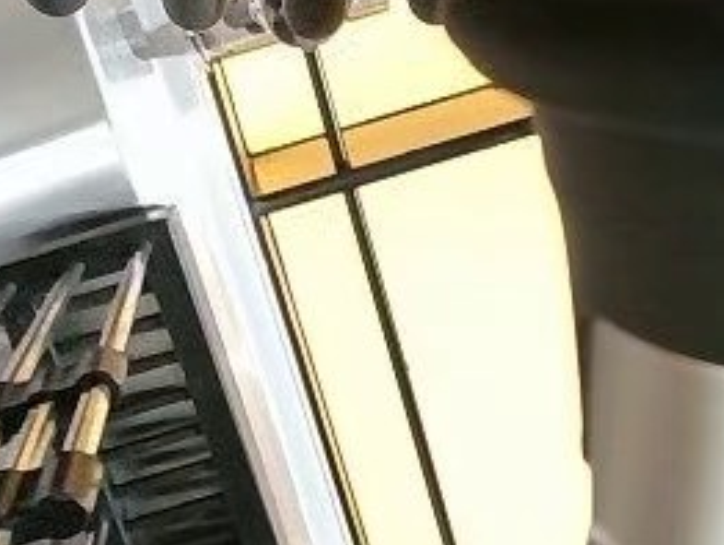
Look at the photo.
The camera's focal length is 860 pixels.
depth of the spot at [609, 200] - 7cm
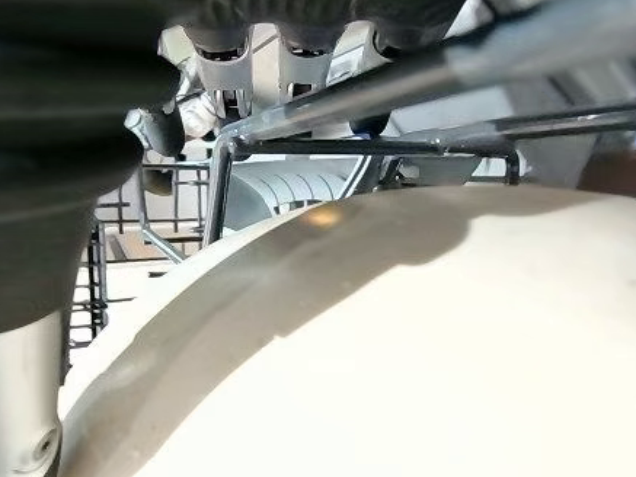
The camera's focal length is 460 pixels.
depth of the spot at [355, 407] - 7cm
